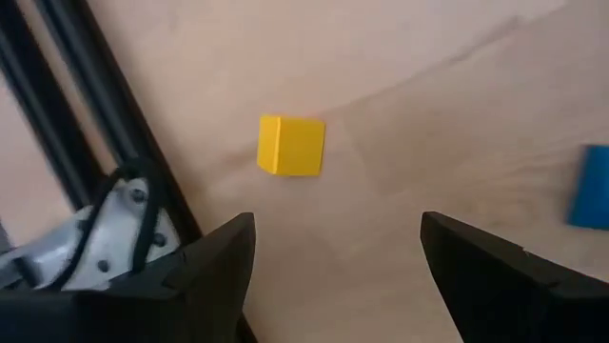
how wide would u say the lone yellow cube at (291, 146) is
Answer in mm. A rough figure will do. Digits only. 39
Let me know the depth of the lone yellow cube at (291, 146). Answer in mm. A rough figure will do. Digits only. 172
